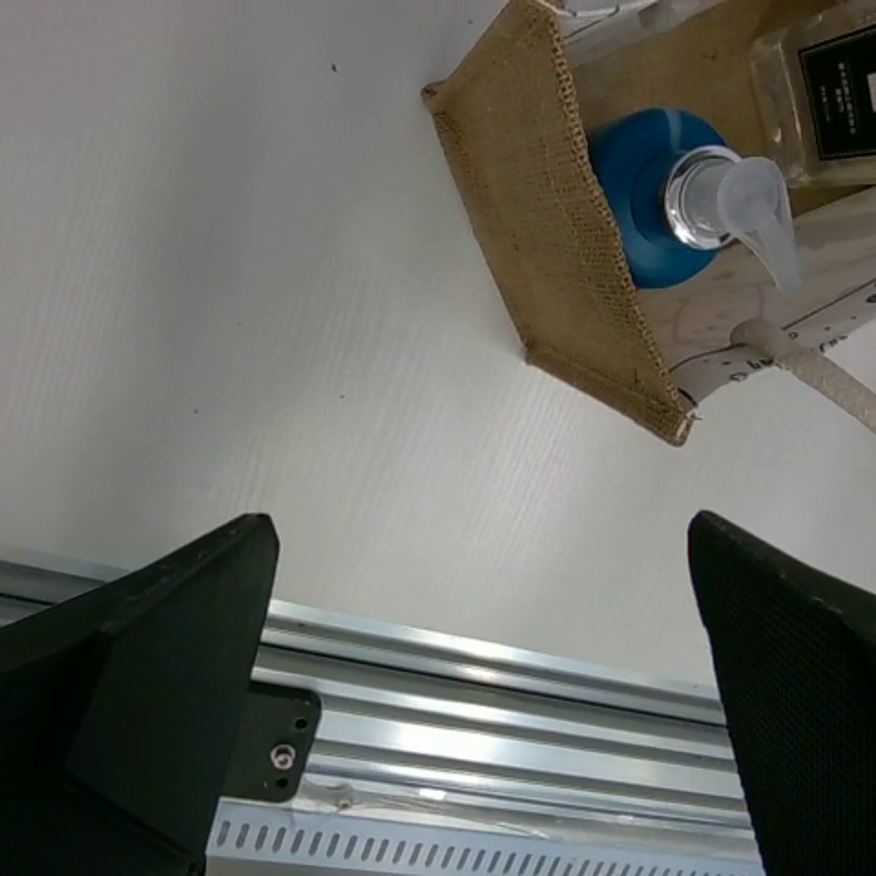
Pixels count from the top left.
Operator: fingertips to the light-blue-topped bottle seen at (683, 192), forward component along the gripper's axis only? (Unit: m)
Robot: Approximately 0.099 m.
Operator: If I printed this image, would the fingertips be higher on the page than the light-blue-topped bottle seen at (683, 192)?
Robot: No.
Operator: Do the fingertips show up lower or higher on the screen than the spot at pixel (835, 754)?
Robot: In the photo, the fingertips appear higher than the spot at pixel (835, 754).
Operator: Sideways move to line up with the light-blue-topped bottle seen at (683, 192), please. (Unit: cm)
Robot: Around 5.7 cm to the right.
